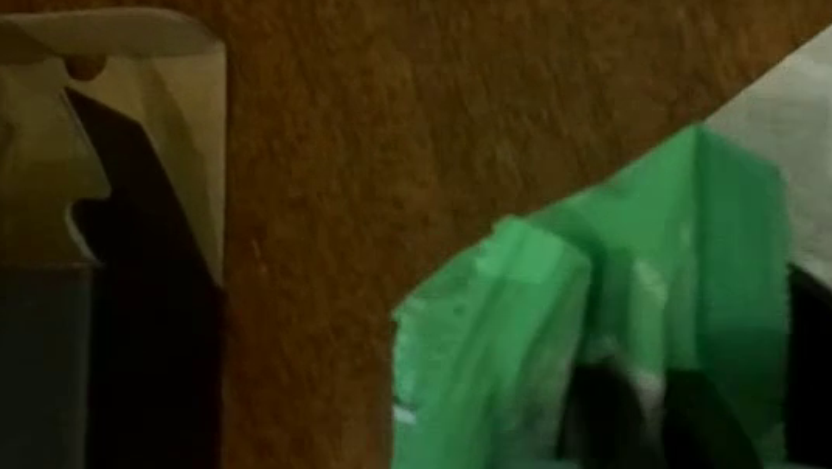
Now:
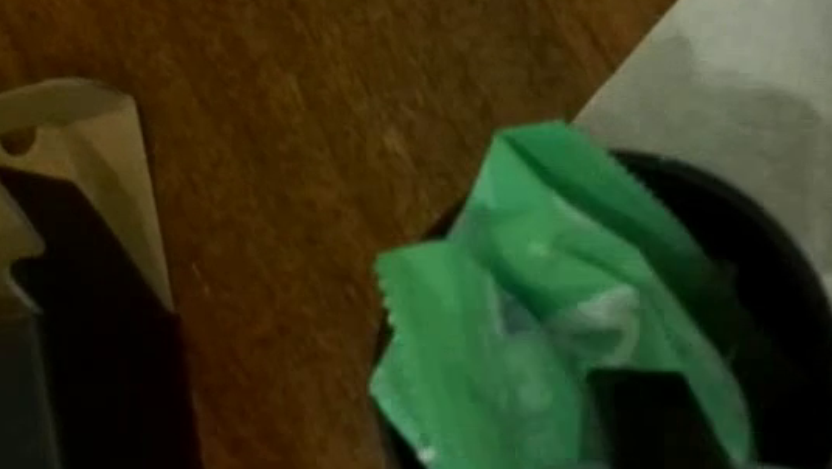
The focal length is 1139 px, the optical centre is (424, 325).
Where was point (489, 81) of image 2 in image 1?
[626, 111]
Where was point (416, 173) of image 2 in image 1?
[524, 193]
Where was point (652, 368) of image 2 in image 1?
moved
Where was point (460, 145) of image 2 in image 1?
[578, 171]
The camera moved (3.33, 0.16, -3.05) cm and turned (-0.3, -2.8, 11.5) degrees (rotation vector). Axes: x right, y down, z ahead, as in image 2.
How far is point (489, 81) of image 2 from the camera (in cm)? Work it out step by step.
Match in image 1: (626, 111)
Lens distortion: small
Without the rotation = (626, 111) rotated by (0.3, 2.8, -11.5) degrees = (636, 61)
Shift in x = 636 - 489 = 147 px
Pixels from centre = 636 - 424 = 212 px
Depth = (focal length · move right - pixels from centre · move ahead) / shift = (1139 · 3.33 - 212 · (-3.05)) / 147 = (3792.87 - (-646.6)) / 147 = 4439.47 / 147 = 30.2 cm
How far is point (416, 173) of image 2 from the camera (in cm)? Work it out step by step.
Match in image 1: (524, 193)
Lens distortion: small
Without the rotation = (524, 193) rotated by (0.3, 2.8, -11.5) degrees = (551, 163)
Shift in x = 551 - 416 = 135 px
Pixels from centre = 551 - 424 = 127 px
Depth = (focal length · move right - pixels from centre · move ahead) / shift = (1139 · 3.33 - 127 · (-3.05)) / 135 = (3792.87 - (-387.35)) / 135 = 4180.22 / 135 = 31.0 cm
